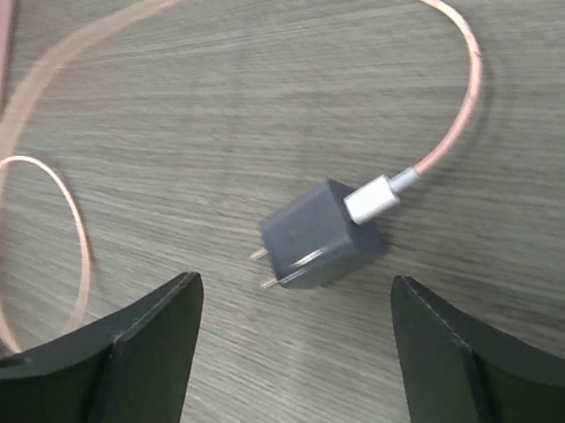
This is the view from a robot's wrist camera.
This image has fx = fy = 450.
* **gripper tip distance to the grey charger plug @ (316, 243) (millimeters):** 16
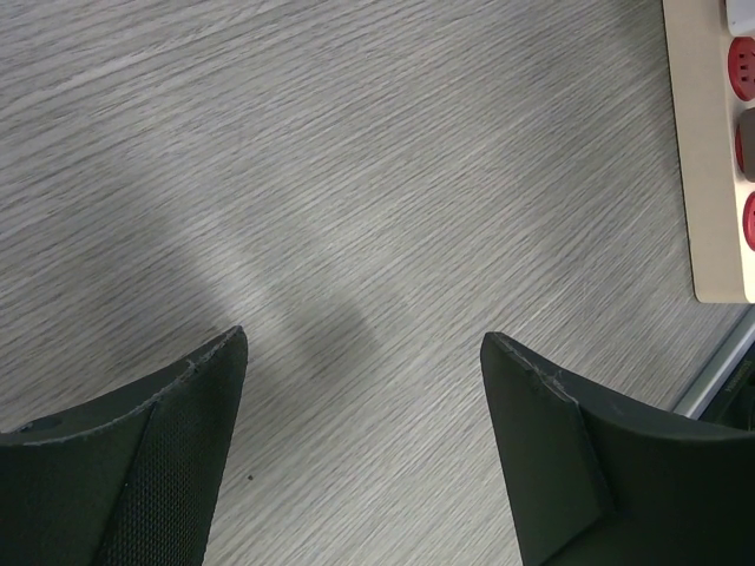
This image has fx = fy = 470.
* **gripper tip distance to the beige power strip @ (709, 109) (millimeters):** 261
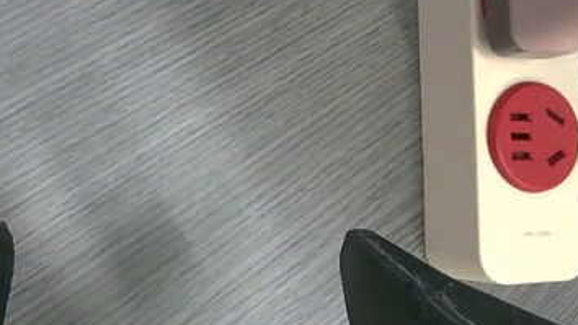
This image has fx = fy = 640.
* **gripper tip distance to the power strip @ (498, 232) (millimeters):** 115
